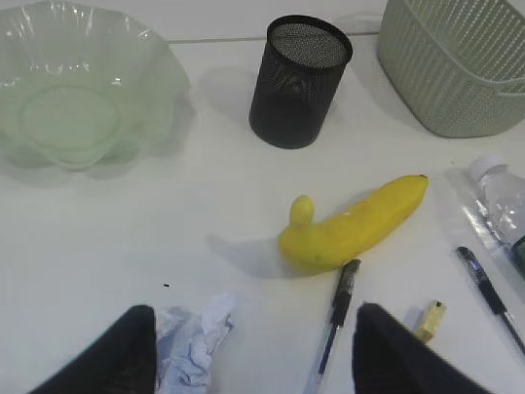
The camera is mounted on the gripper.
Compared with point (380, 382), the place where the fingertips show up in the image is higher.
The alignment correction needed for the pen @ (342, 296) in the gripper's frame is 7.5 centimetres to the right and 13.6 centimetres down.
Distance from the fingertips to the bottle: 41.9 centimetres.
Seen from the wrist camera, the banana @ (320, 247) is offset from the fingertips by 5.3 centimetres to the right.
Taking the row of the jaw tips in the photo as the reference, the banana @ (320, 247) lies above it.
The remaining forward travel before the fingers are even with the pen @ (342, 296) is 24.6 centimetres.
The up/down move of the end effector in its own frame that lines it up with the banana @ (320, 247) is 8.5 centimetres down.
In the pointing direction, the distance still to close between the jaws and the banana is 23.4 centimetres.
